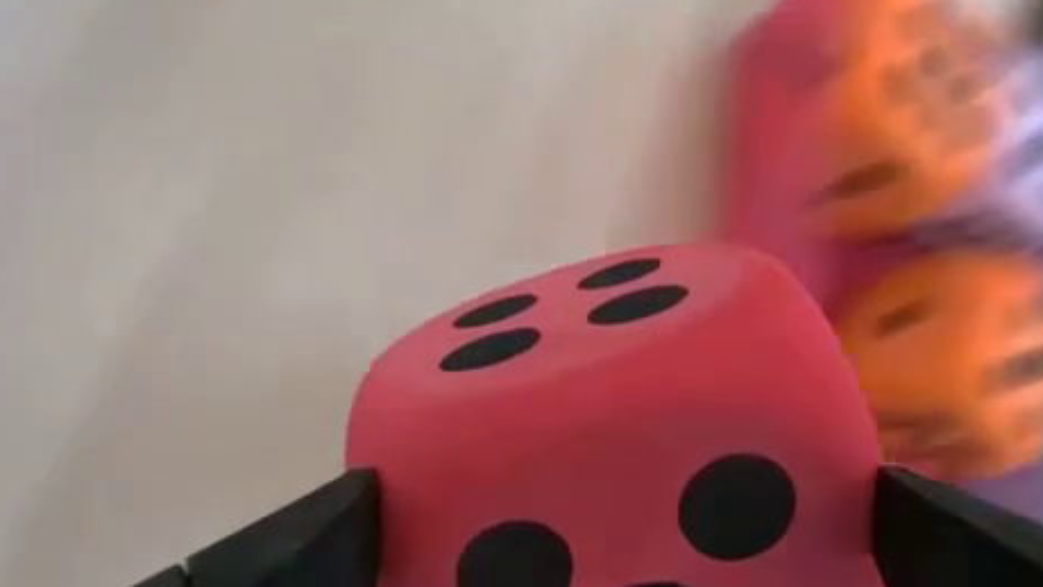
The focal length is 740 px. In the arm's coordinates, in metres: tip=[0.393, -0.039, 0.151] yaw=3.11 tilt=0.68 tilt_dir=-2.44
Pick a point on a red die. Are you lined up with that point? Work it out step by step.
Red die: pixel (624, 517)
Spot straight below the gripper: (637, 500)
Gap right in the image ≈ -0.006 m
Gap up in the image ≈ -0.001 m
Image right, in the arm's axes = (cos(yaw), sin(yaw)) = (cos(3.11), sin(3.11)) = (-1.000, 0.032)
Image up, in the arm's axes = (-sin(yaw), cos(yaw)) = (-0.032, -1.000)
Move = gap right × image right + gap up × image up = -0.006 × (-1.000, 0.032) + (-0.001) × (-0.032, -1.000) = (0.006, 0.001) m
Goal = tip + move = (0.393, -0.039) + (0.006, 0.001) = (0.399, -0.038) m
Length of the move = √(0.006² + 0.001²) = 0.006 m
Lined up (within 0.02 m)? 0.006 < 0.02, so yes
